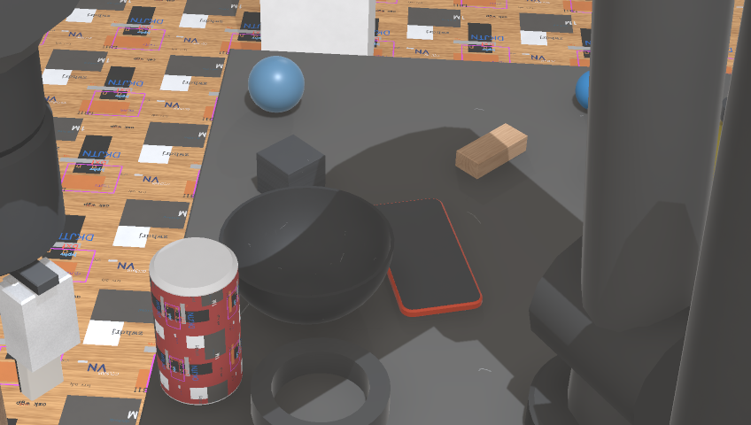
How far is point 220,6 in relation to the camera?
3.330 metres

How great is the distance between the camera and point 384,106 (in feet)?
4.657

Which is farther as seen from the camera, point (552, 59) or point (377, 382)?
point (552, 59)

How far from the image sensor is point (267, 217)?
1208mm

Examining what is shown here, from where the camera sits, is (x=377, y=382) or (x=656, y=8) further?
(x=377, y=382)

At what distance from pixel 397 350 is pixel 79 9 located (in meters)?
2.352

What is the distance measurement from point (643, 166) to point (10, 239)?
41.4cm

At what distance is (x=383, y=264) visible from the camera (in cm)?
113.0

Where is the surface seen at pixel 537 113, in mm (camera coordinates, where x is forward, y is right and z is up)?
(1418, 165, 101)

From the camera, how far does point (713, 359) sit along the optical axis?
73.0 centimetres

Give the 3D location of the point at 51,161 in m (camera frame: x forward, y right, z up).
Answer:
(0.597, -0.139, 0.022)

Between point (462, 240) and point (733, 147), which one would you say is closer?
point (733, 147)

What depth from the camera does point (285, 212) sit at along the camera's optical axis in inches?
47.80

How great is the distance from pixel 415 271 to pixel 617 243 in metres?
0.330

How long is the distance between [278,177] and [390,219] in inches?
4.29

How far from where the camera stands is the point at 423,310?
1.170 meters

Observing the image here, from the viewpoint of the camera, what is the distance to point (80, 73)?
3085mm
